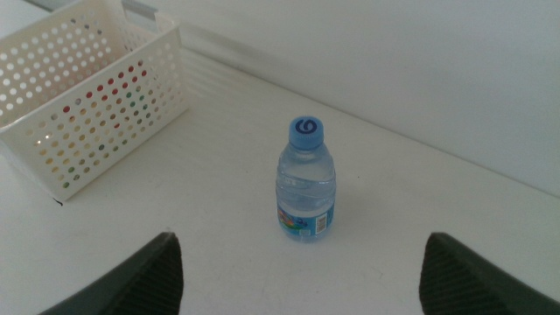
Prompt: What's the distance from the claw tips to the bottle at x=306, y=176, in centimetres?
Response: 26 cm.

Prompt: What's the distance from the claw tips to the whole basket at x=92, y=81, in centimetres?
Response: 42 cm.

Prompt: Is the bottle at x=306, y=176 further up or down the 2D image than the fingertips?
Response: Up.

